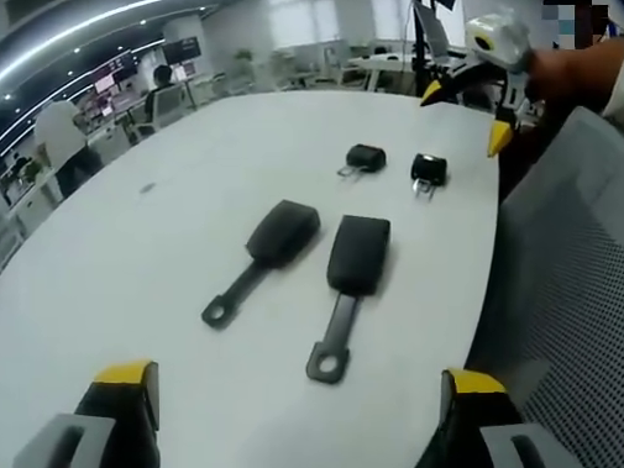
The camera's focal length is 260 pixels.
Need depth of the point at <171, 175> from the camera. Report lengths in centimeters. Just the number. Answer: 45.8
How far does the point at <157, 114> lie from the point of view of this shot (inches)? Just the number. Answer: 71.6
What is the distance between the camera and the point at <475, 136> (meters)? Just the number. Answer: 0.449
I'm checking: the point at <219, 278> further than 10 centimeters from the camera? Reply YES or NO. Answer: YES
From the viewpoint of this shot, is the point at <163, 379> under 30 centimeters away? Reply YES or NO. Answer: YES
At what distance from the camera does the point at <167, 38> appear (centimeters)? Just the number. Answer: 303.2
